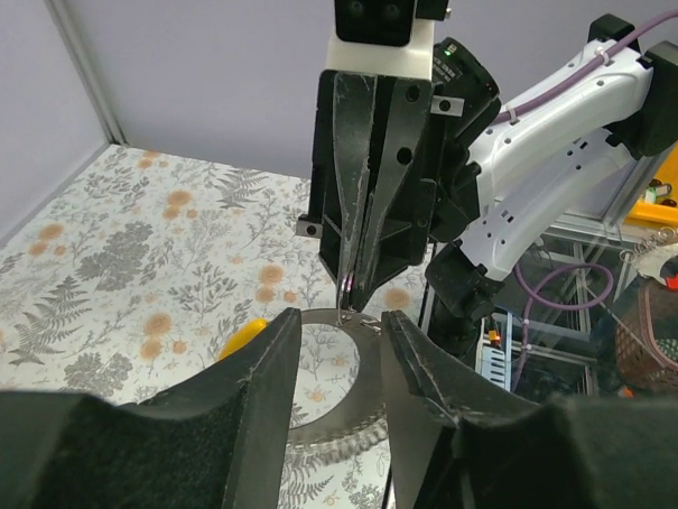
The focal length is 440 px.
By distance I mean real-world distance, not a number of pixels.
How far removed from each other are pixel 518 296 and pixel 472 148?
0.378 metres

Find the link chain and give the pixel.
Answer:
(335, 429)

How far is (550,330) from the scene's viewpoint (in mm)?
1135

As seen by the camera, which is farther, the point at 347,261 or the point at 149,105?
the point at 149,105

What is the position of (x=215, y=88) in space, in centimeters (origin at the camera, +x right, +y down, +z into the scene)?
(-23.3, -31.4, 83.2)

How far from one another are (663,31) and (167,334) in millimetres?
795

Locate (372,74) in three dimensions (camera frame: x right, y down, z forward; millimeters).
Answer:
(17, -92, 224)

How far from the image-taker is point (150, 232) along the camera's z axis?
764 millimetres

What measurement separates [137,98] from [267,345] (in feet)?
3.108

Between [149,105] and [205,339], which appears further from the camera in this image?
[149,105]

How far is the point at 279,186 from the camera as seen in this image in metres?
0.847

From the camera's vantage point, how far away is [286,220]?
30.85 inches

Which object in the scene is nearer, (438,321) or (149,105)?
(438,321)

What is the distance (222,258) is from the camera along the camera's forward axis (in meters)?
0.723

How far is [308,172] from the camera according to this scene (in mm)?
909

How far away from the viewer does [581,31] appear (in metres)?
0.613

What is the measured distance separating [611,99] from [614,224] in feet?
1.604

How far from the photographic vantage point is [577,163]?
1.472 ft
